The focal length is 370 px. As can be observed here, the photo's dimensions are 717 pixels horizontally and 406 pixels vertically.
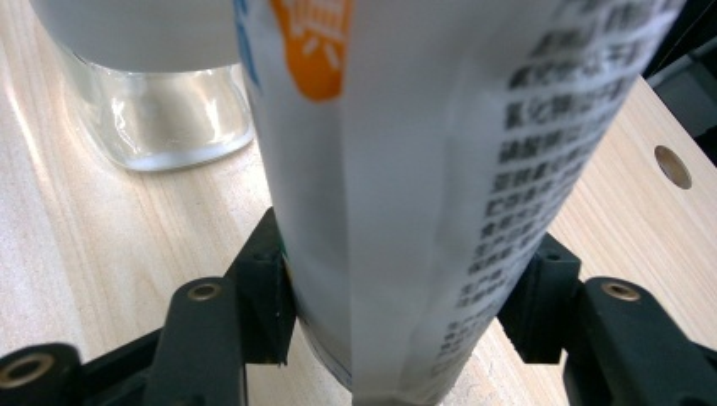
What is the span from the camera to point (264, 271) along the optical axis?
0.242 ft

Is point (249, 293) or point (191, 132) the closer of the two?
point (249, 293)

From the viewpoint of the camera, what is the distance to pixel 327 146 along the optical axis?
45mm

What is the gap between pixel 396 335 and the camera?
67mm

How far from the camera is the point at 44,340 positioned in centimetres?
12.8

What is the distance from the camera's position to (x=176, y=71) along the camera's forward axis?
113 millimetres

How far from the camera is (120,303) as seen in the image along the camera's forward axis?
14.1 centimetres

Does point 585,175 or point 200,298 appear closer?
point 200,298

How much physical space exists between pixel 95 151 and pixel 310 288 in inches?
5.68

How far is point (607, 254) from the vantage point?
0.264 meters

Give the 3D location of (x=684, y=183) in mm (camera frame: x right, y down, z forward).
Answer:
(318, -20, 354)

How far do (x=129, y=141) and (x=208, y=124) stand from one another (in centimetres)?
3.6

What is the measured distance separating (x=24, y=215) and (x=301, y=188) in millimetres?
149

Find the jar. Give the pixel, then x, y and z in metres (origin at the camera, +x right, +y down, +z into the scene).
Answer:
(156, 93), at (-0.099, -0.054, 0.180)

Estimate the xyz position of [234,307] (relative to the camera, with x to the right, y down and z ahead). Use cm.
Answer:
(-2.2, 1.8, 6.5)

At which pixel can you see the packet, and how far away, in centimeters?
[423, 170], 4.5 centimeters

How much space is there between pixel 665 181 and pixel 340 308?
406mm

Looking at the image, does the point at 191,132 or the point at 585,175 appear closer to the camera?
the point at 191,132

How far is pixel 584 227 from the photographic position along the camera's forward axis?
0.266 metres
